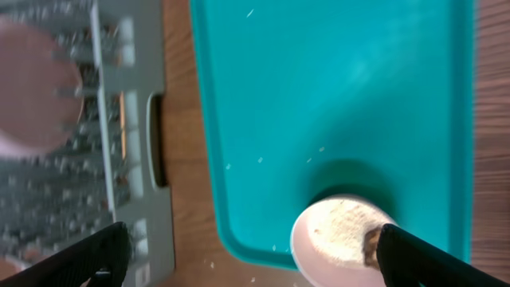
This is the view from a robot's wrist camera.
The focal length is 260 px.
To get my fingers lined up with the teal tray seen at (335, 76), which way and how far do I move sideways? For the teal tray: 0.096 metres to the right.
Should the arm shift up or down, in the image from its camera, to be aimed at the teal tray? Up in the wrist-cam view.
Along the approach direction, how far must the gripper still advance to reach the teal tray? The teal tray is 0.235 metres ahead.
